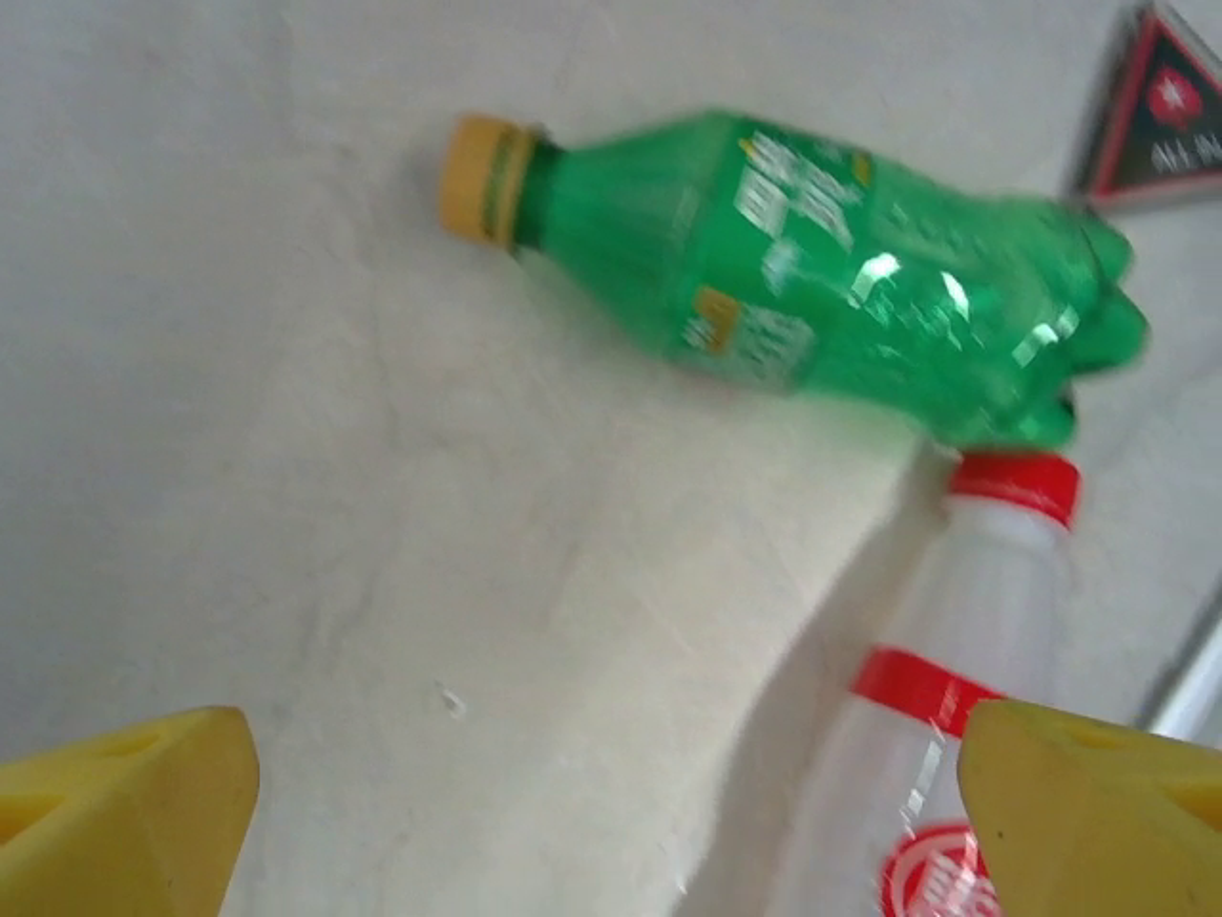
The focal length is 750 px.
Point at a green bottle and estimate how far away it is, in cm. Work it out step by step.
Pixel: (760, 253)
Edges: (446, 168), (1130, 359)
Size in pixels = sqrt((1130 - 446)^2 + (359 - 168)^2) = 710 px
Actual size ≈ 16.0 cm
Depth = focal length * actual size / size in pixels = 750 * 16.0 / 710 = 16.9 cm
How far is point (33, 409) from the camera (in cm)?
20.9
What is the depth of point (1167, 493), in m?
0.21
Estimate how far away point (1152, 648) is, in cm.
21.0
